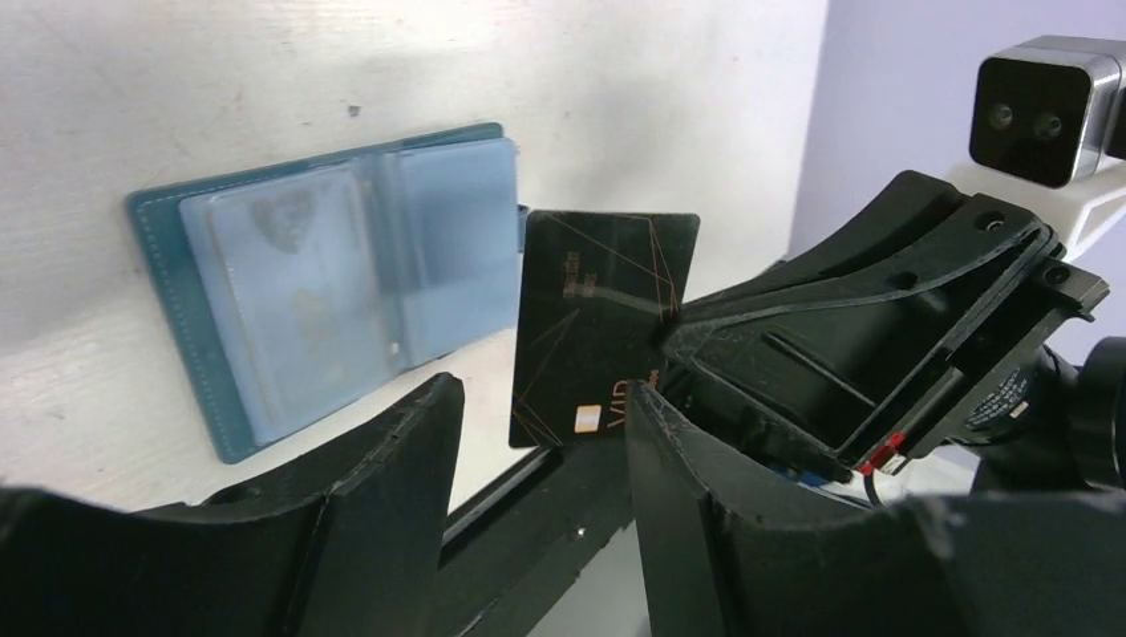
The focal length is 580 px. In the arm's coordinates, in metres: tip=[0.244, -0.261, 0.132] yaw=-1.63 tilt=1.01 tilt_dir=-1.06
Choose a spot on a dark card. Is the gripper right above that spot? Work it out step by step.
Dark card: pixel (607, 262)
Where the gripper would land: (304, 296)
Error right in the picture ~ 0.036 m
Error up in the picture ~ 0.025 m
Picture right, in the arm's axes = (cos(yaw), sin(yaw)) = (cos(-1.63), sin(-1.63)) = (-0.059, -0.998)
Picture up, in the arm's axes = (-sin(yaw), cos(yaw)) = (0.998, -0.059)
Move = error right * picture right + error up * picture up = 0.036 * (-0.059, -0.998) + 0.025 * (0.998, -0.059) = (0.023, -0.037) m
New position = tip + move = (0.244, -0.261) + (0.023, -0.037) = (0.267, -0.298) m
Distance to move = sqrt(0.023**2 + (-0.037)**2) = 0.044 m
Lined up (within 0.02 m)? 0.044 >= 0.02, so no
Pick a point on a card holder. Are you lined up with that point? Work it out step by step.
Card holder: pixel (333, 262)
Where the gripper would land: (304, 296)
Error right in the picture ~ 0.013 m
Error up in the picture ~ 0.011 m
Picture right, in the arm's axes = (cos(yaw), sin(yaw)) = (cos(-1.63), sin(-1.63)) = (-0.059, -0.998)
Picture up, in the arm's axes = (-sin(yaw), cos(yaw)) = (0.998, -0.059)
Move = error right * picture right + error up * picture up = 0.013 * (-0.059, -0.998) + 0.011 * (0.998, -0.059) = (0.010, -0.014) m
New position = tip + move = (0.244, -0.261) + (0.010, -0.014) = (0.254, -0.275) m
Distance to move = sqrt(0.010**2 + (-0.014)**2) = 0.017 m
Lined up (within 0.02 m)? 0.017 < 0.02, so yes
